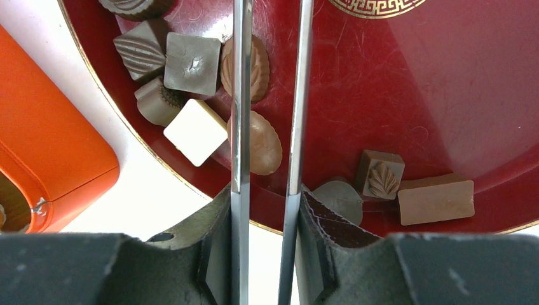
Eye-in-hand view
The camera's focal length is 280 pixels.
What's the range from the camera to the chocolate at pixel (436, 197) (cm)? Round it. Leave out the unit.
14
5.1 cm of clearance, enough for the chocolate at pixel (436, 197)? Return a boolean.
true
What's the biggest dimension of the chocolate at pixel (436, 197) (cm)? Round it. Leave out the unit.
4
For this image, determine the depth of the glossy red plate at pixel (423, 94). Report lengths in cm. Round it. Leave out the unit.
14
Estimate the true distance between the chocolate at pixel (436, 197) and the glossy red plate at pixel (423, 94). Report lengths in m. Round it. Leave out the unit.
0.05
